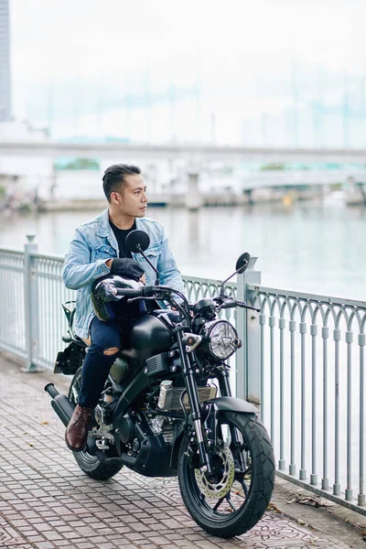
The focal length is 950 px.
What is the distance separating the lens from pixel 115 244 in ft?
15.9

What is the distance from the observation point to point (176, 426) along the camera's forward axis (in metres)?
4.43

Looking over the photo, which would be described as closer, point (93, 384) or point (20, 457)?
point (93, 384)

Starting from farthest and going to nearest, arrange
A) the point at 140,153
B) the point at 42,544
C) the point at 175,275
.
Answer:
1. the point at 140,153
2. the point at 175,275
3. the point at 42,544

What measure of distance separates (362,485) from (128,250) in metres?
1.64

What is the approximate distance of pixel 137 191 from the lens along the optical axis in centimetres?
477

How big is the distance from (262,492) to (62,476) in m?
1.69

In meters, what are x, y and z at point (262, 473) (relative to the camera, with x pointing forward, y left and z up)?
(3.97, -0.33, -0.83)

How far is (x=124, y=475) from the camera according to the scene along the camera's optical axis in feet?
17.7

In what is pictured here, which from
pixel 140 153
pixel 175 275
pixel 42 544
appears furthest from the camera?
pixel 140 153

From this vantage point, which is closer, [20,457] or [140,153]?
[20,457]

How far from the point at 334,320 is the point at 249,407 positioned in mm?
823

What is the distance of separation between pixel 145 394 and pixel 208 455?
56 cm

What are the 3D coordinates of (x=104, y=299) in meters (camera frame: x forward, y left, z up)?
(4.38, 0.36, -0.12)

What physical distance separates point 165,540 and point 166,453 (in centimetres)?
40

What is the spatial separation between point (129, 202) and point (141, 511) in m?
1.53

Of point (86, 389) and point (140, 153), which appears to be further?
point (140, 153)

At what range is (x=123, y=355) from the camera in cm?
463

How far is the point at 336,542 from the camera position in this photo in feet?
14.2

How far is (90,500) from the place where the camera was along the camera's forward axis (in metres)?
4.89

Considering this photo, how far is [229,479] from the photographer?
4078 millimetres

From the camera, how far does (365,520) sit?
4652 millimetres

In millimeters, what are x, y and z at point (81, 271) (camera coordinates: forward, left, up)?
(4629, 492, 16)
